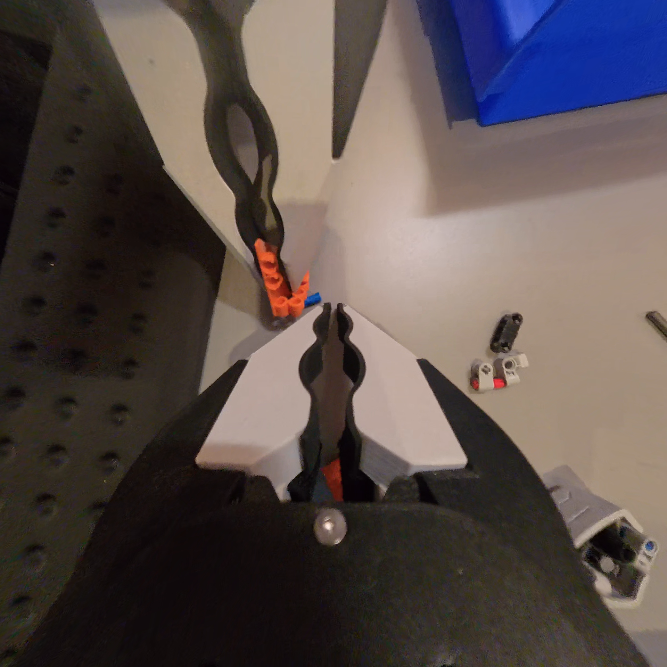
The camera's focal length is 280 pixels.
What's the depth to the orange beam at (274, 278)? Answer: Depth: 12.9 cm.
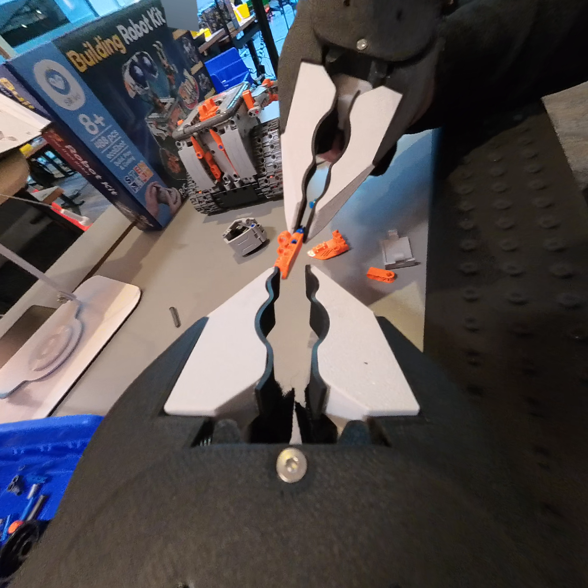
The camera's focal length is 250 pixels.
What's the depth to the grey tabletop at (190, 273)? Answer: Depth: 32.4 cm.
